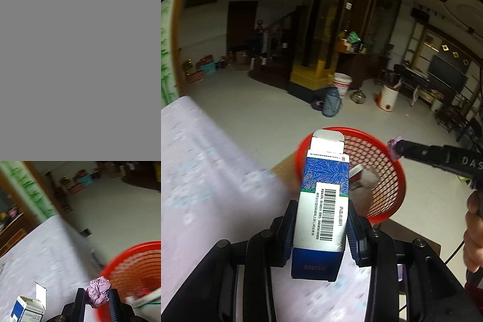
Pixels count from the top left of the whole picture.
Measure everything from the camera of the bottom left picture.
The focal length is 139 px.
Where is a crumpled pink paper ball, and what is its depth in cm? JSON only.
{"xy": [98, 292], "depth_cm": 13.2}
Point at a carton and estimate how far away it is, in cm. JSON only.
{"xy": [28, 312], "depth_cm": 15.1}
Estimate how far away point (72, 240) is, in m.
0.505
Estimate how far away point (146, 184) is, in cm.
209.3
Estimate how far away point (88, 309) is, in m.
0.259
